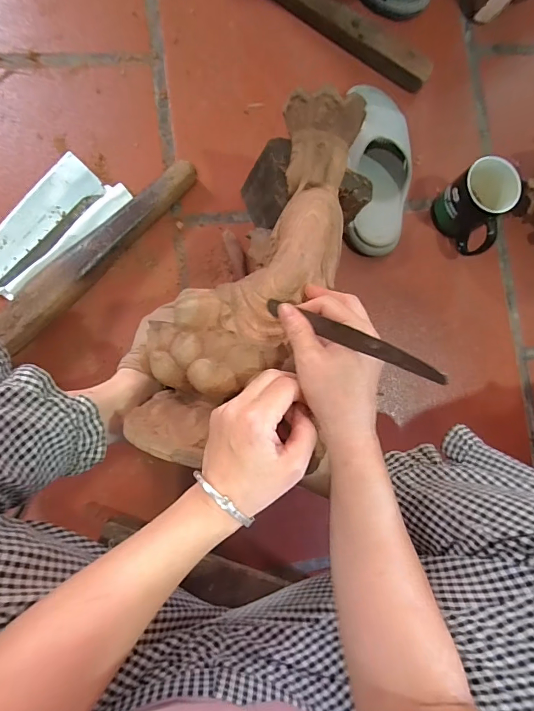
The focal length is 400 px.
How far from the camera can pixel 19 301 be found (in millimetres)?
511

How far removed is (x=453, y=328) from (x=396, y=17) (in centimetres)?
50.8

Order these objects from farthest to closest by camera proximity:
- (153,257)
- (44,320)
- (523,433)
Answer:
1. (523,433)
2. (153,257)
3. (44,320)

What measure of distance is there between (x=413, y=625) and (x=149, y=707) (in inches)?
7.81

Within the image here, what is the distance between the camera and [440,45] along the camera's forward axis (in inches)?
25.93

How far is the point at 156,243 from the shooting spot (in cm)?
58.1

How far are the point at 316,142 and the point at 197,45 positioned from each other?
361 mm

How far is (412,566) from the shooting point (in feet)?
0.992

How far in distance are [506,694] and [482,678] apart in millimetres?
16

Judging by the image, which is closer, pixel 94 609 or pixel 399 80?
pixel 94 609

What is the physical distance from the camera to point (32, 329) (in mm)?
517

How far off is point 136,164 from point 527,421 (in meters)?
0.715

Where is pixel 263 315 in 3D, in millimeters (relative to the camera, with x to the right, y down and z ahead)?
(-3, -37, 376)

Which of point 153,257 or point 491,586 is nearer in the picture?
point 491,586

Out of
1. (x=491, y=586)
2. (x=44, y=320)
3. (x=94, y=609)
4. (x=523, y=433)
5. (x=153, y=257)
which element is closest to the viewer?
(x=94, y=609)

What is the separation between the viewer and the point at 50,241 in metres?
0.555

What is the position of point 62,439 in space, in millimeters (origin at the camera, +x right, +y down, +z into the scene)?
(-193, 79, 381)

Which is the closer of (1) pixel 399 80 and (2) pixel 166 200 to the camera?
(2) pixel 166 200

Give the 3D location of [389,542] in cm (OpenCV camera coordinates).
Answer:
(9.1, 13.9, 29.8)

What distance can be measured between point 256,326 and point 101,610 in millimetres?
241

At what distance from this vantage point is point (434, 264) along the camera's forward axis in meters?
0.633

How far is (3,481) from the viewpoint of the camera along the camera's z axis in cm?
30.7

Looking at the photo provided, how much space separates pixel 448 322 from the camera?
2.064ft
